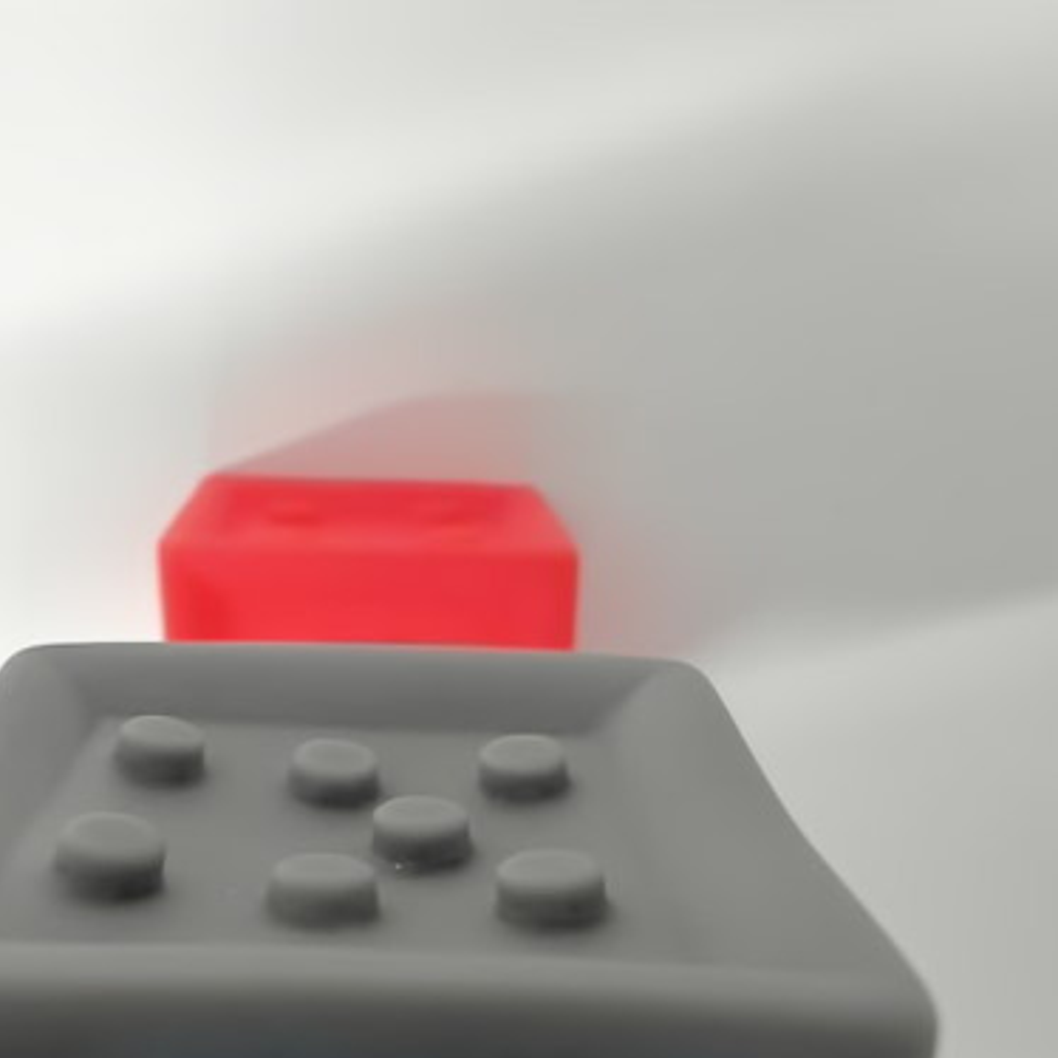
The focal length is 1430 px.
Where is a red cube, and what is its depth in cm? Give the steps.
Pixel: (272, 558)
Edge pixels: (162, 554), (575, 565)
Apparent size = sqrt((575 - 162)**2 + (565 - 554)**2) = 413 px
Actual size ~ 5.2 cm
Depth = focal length * actual size / apparent size = 1430 * 5.2 / 413 = 18.0 cm
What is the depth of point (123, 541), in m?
0.231
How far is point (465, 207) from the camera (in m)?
0.216
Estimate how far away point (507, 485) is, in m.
0.228
